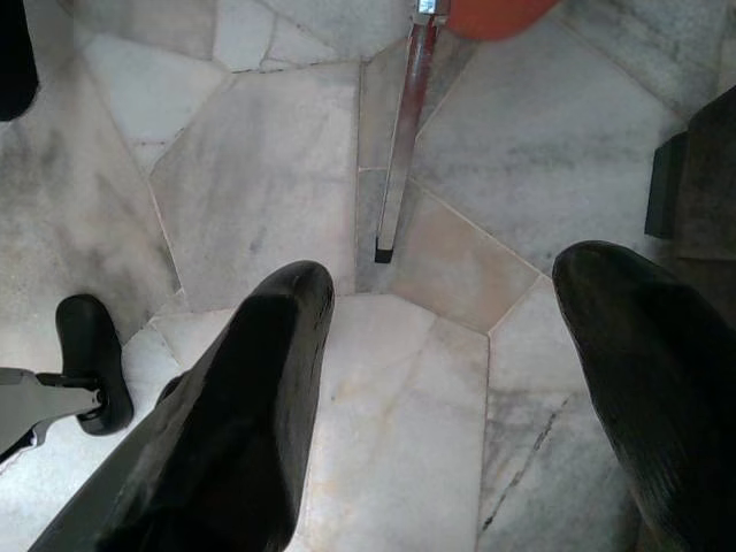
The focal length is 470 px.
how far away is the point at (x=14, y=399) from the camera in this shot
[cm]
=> 46.1 centimetres.
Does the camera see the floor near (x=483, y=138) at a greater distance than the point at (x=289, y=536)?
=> Yes.
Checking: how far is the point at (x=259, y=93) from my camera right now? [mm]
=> 615 millimetres.
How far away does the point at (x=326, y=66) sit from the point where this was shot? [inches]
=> 24.2 inches.
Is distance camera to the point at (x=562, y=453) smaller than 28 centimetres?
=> No.
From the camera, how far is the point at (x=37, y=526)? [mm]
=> 634 millimetres.
